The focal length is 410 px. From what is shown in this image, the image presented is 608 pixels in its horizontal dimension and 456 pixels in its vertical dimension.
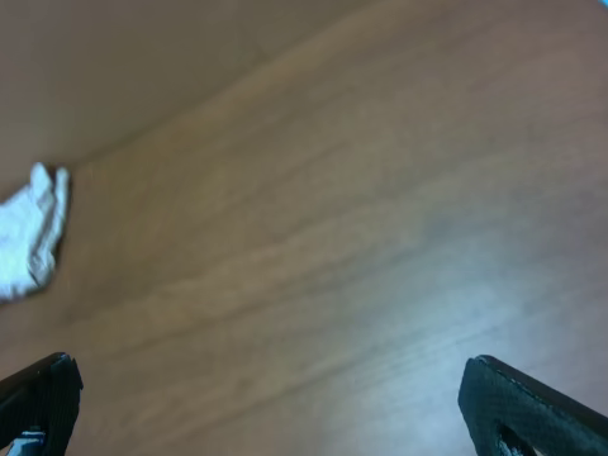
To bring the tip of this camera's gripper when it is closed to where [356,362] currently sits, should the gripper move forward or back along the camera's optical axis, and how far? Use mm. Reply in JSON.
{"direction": "forward", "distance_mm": 339}

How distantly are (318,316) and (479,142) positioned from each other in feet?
0.89

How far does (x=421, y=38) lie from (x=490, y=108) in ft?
0.56

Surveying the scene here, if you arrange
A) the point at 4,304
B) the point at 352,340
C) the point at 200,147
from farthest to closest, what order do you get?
1. the point at 4,304
2. the point at 200,147
3. the point at 352,340

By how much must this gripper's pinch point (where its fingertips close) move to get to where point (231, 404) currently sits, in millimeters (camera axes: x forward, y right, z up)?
(376, -77, -170)

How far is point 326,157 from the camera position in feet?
1.88

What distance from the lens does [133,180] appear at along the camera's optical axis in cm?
74.8

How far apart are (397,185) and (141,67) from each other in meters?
0.50

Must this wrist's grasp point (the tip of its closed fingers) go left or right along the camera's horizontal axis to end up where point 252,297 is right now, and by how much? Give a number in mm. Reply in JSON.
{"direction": "left", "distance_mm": 58}

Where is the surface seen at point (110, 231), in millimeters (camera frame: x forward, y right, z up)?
(710, -347, -6)

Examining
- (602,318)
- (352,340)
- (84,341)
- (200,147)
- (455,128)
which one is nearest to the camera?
(602,318)

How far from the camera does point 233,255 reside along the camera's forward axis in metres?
0.57

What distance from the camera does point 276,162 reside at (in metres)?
0.61

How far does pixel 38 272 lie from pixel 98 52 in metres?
0.40

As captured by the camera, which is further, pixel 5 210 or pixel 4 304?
pixel 5 210

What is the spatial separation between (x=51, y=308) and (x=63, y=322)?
0.06 meters

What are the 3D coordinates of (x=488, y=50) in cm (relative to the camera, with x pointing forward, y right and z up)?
(53.9, 23.3, 22.6)

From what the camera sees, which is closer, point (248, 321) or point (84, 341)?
point (248, 321)

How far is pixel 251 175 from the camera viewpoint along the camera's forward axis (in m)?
0.62

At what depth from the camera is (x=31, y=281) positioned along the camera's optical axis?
69.4 cm

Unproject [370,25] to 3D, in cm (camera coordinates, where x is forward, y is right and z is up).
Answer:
(65.4, 10.4, 31.8)

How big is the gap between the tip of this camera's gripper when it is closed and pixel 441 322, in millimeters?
358

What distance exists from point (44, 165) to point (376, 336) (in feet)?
2.62

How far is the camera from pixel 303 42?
0.71m

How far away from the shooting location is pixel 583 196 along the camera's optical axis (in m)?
0.41

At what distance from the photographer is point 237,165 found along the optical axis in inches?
25.29

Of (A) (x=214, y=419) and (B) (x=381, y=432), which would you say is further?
(A) (x=214, y=419)
